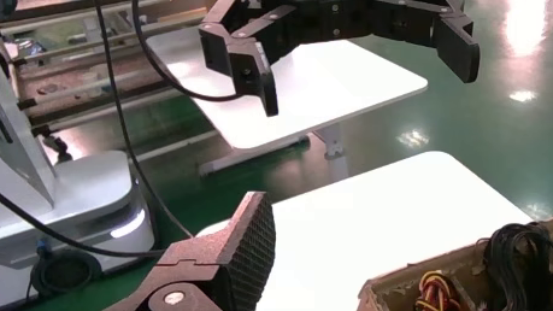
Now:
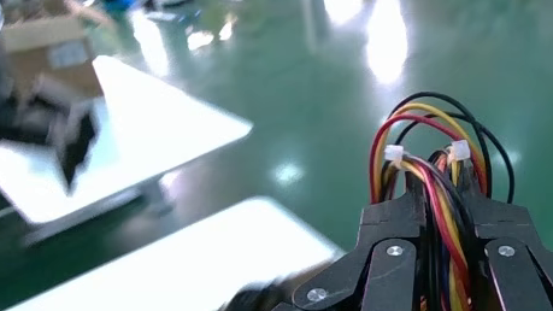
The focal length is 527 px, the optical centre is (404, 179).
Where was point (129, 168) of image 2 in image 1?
[314, 108]
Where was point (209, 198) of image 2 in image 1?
[360, 150]
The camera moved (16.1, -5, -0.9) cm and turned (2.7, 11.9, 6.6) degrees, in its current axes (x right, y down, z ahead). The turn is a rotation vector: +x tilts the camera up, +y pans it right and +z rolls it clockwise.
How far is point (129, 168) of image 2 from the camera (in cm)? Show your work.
Same point in image 1: (314, 108)
Lens distortion: small
Corrected for the turn = (314, 108) rotated by (-2.7, -11.9, -6.6) degrees = (190, 148)
Disparity in x = 190 - 129 = 61 px
Pixels from centre = 190 - 404 = -214 px
Depth = (focal length × move right - pixels from centre × move ahead) / disparity = (527 × 16.1 - (-214) × (-0.9)) / 61 = (8484.7 - 192.6) / 61 = 8292.1 / 61 = 135.9 cm
